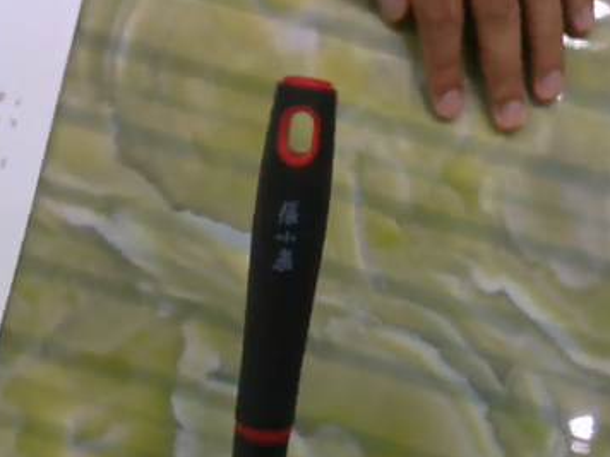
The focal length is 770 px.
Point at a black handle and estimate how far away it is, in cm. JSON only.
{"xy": [297, 172], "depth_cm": 25.6}
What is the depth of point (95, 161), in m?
0.40
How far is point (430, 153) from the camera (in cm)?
40.0
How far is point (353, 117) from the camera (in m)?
0.40
